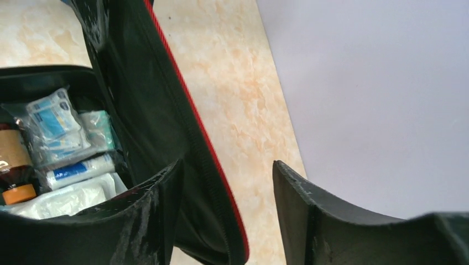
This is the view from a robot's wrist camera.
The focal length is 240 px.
(1) Reading across the image the way English is read, which one comes later, the brown bottle at 16,170 or the medicine kit?
Solution: the medicine kit
(2) A curtain drawn sideways across the camera's view hides the medicine kit sooner than the brown bottle at 16,170. Was it drawn from the left or right?
Solution: right
